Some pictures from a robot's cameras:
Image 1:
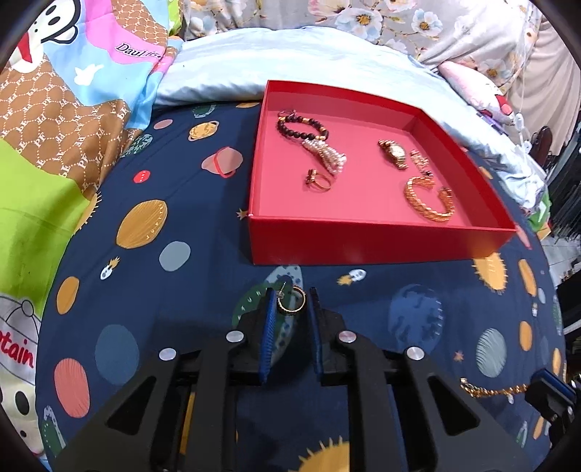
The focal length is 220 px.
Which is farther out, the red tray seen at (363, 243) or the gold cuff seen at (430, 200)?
gold cuff
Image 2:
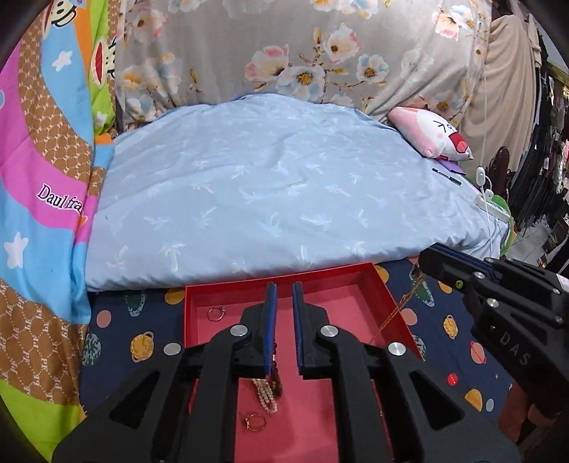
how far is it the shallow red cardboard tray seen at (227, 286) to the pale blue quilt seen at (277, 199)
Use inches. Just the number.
8
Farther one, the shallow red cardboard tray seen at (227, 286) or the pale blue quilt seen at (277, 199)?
pale blue quilt
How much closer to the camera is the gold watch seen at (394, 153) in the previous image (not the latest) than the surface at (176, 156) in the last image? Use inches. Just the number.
10
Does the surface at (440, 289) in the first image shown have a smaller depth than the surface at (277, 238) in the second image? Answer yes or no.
yes
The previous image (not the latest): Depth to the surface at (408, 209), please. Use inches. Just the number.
8
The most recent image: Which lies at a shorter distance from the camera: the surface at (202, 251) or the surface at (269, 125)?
surface at (202, 251)
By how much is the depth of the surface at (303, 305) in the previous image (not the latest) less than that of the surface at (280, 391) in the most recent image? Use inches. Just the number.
2
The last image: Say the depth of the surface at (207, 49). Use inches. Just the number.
24
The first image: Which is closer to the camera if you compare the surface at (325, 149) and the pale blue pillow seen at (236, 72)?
surface at (325, 149)
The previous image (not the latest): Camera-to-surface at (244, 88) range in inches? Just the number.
11
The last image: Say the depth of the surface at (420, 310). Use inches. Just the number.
11
